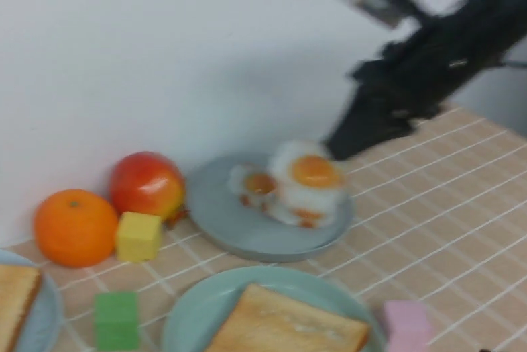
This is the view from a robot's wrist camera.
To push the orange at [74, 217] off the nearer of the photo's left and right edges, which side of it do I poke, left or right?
Right
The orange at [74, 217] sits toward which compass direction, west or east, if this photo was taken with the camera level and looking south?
East
